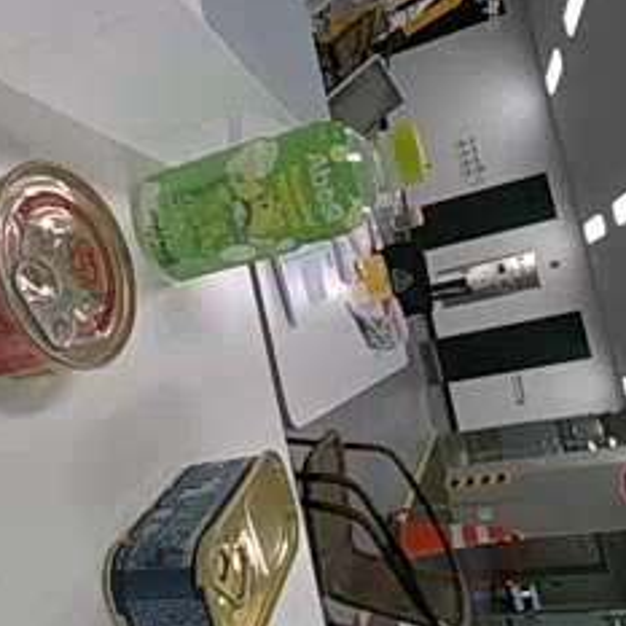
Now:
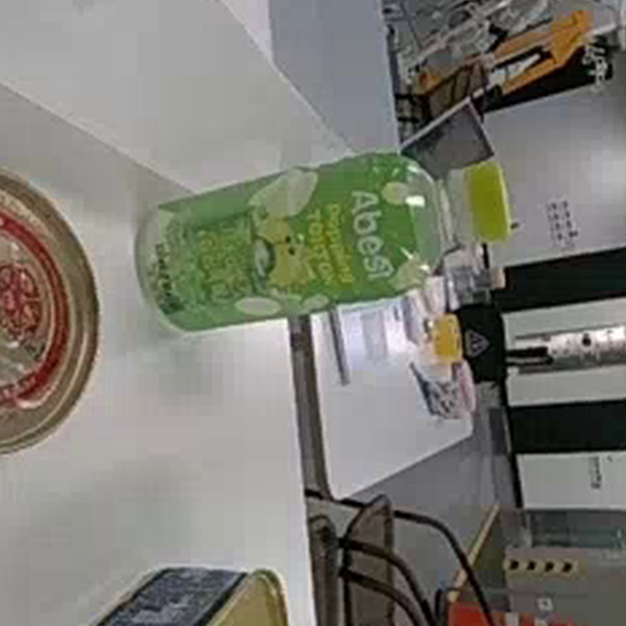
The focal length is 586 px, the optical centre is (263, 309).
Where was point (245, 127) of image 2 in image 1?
[214, 109]
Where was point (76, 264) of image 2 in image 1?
[112, 231]
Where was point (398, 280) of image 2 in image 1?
[348, 220]
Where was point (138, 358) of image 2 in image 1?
[143, 306]
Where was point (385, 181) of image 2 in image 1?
[331, 144]
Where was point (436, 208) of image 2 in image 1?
[370, 162]
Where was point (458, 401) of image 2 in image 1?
[391, 333]
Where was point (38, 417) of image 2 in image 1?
[108, 344]
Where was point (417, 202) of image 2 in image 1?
[356, 159]
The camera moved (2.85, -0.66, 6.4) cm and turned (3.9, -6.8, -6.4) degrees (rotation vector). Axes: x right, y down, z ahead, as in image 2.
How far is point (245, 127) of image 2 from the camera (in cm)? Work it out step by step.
Match in image 1: (214, 109)
Lens distortion: small
Without the rotation = (214, 109) rotated by (-3.9, 6.8, 6.4) degrees = (304, 152)
Shift in x = 304 − 245 = 59 px
Pixels from centre = 304 − 263 = 41 px
Depth = (focal length × move right − pixels from centre × move ahead) / shift = (586 × 2.85 − 41 × 6.4) / 59 = (1670.1 − 262.4) / 59 = 1407.7 / 59 = 23.9 cm
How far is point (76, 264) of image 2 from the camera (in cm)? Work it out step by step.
Match in image 1: (112, 231)
Lens distortion: small
Without the rotation = (112, 231) rotated by (-3.9, 6.8, 6.4) degrees = (192, 261)
Shift in x = 192 − 76 = 116 px
Pixels from centre = 192 − 263 = -71 px
Depth = (focal length × move right − pixels from centre × move ahead) / shift = (586 × 2.85 − (-71) × 6.4) / 116 = (1670.1 − (-454.4)) / 116 = 2124.5 / 116 = 18.3 cm
